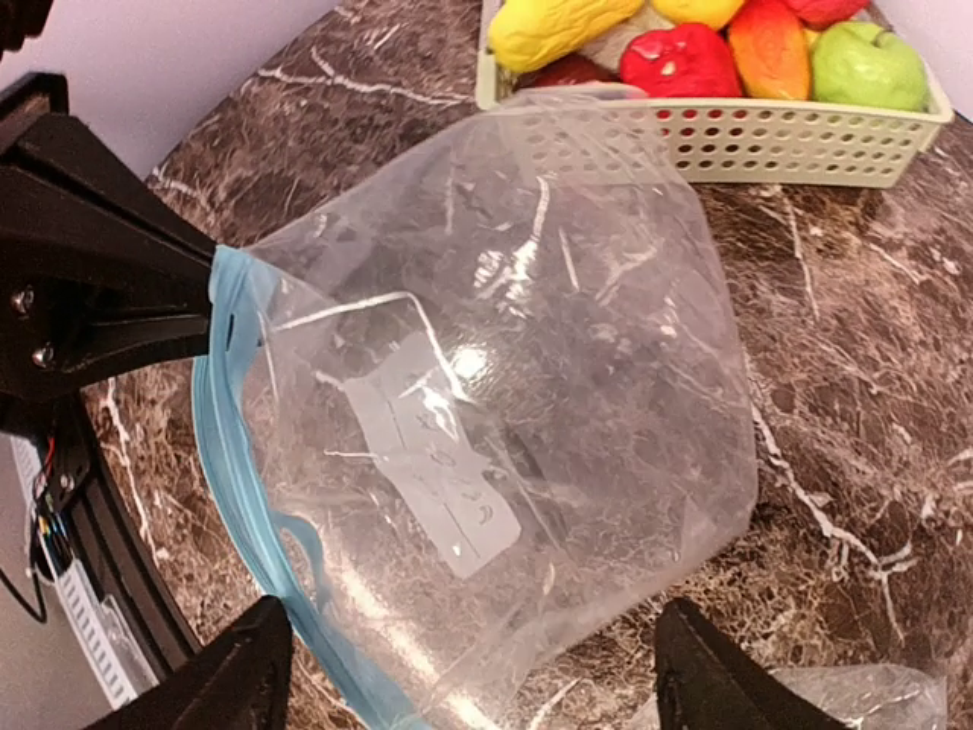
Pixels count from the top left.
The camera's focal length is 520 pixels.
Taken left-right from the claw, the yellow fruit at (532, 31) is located three centimetres to the right.
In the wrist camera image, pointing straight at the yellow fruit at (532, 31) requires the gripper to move up.
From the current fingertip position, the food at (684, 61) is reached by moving twelve centimetres to the right, fourteen centimetres up and twenty-three centimetres forward.
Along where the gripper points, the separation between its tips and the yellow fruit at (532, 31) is twenty-four centimetres.
